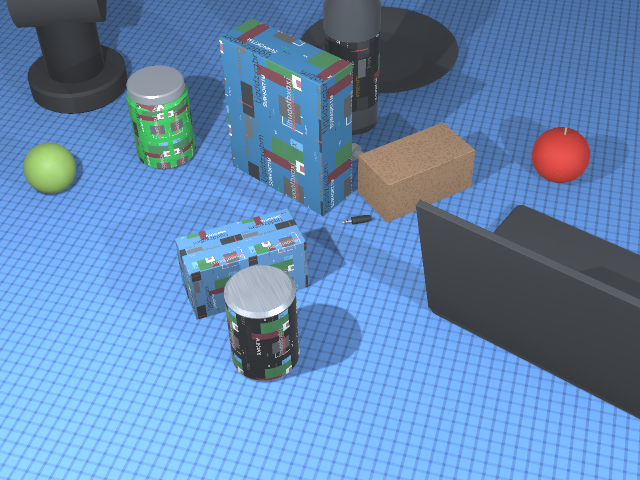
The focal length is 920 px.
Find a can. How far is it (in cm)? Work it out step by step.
Pixel: (262, 322)
Edges: (258, 265), (264, 380)
Apparent span = √((264 - 258)² + (380 - 265)²) = 115 px
True span ≈ 12.5 cm
Distance from the camera = focal length × true span / apparent span = 920 × 12.5 / 115 = 100.0 cm
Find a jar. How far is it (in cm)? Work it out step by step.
Pixel: (160, 117)
Edges: (151, 66), (171, 168)
Apparent span = √((171 - 151)² + (168 - 66)²) = 104 px
True span ≈ 13.7 cm
Distance from the camera = focal length × true span / apparent span = 920 × 13.7 / 104 = 121.2 cm
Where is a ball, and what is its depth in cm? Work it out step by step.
Pixel: (49, 167)
Edges: (31, 149), (67, 185)
Apparent span = √((67 - 31)² + (185 - 149)²) = 51 px
True span ≈ 6.4 cm
Distance from the camera = focal length × true span / apparent span = 920 × 6.4 / 51 = 115.5 cm
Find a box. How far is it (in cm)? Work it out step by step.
Pixel: (415, 171)
Edges: (360, 194), (471, 147)
Apparent span = √((471 - 360)² + (194 - 147)²) = 121 px
True span ≈ 15.4 cm
Distance from the camera = focal length × true span / apparent span = 920 × 15.4 / 121 = 117.1 cm
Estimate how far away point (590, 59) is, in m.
1.430
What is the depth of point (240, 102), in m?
1.164
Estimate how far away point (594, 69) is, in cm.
141.0
